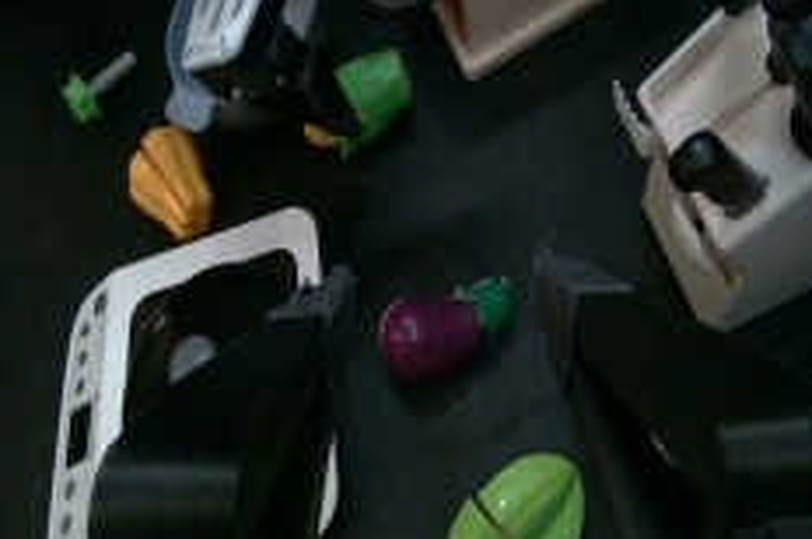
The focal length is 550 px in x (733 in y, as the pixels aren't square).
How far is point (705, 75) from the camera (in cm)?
23.7
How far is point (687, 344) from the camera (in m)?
0.093
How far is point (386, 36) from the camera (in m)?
0.439
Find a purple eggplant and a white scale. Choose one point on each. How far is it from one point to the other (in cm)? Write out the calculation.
Purple eggplant: at (421, 337), depth ≈ 30.4 cm
White scale: at (96, 386), depth ≈ 33.1 cm
Difference in the image plane ≈ 20.0 cm
Depth difference = 33.1 − 30.4 = 2.7 cm
Distance = √(difference in the image plane² + depth difference²) = √(20.0² + 2.7²) = 20.2 cm
